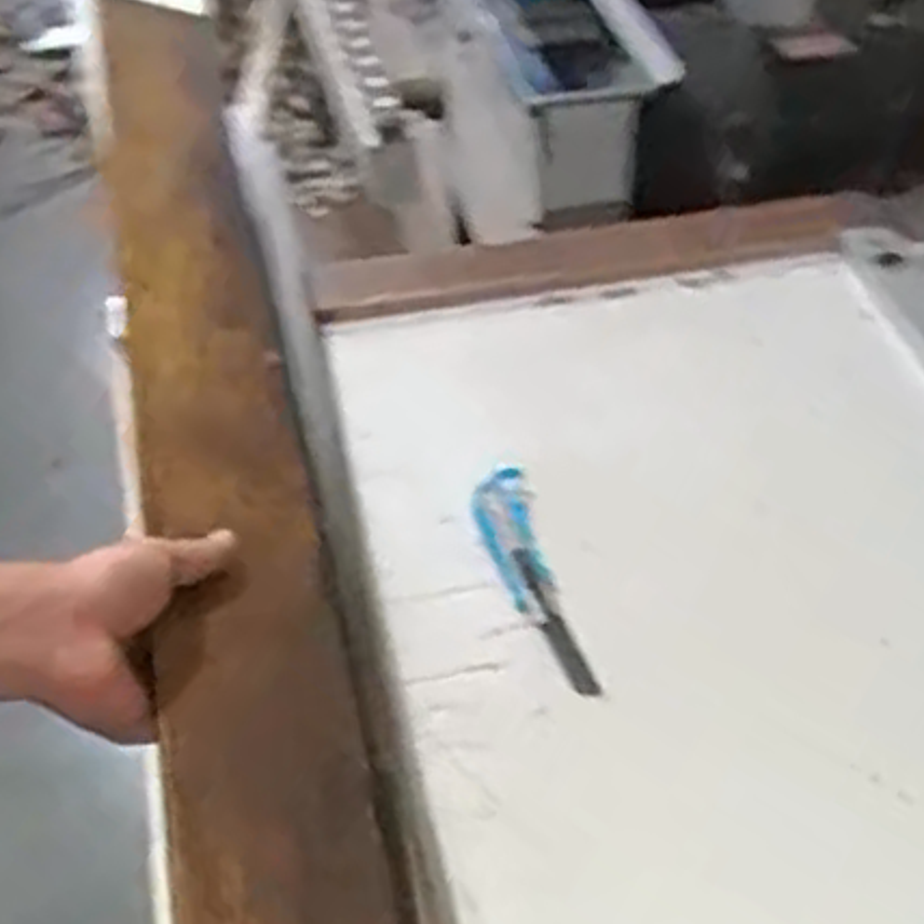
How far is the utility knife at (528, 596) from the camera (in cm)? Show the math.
Edge pixels: (497, 467), (579, 694)
Actual size across the view: about 16.8 cm
Size in the image = sqrt((579 - 497)^2 + (694 - 467)^2) = 241 px
Focal length: about 1400 px
Distance = focal length * actual size / size in the image = 1400 * 16.8 / 241 = 97.6 cm
